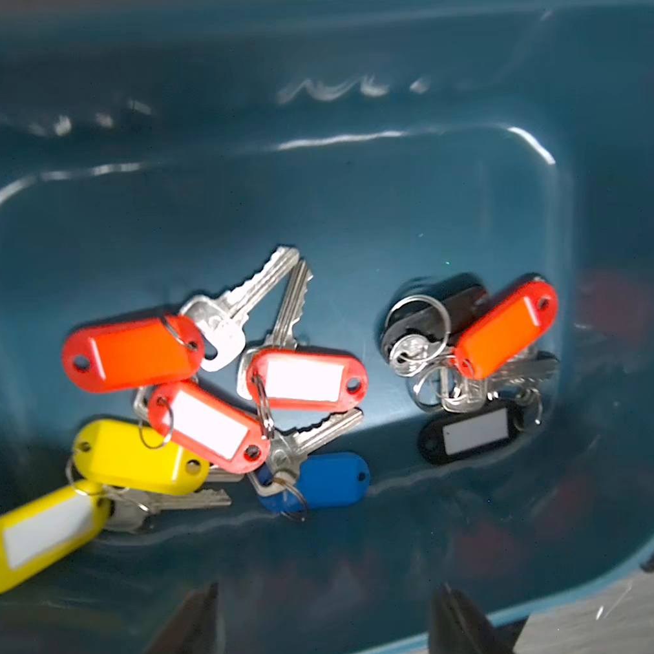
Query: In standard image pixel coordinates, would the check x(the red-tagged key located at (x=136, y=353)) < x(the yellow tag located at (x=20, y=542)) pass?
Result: no
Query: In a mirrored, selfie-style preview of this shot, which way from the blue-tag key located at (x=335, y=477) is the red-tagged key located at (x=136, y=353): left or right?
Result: right
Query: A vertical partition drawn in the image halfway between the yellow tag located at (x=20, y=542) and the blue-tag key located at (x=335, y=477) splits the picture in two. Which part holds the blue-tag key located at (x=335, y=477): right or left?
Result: right
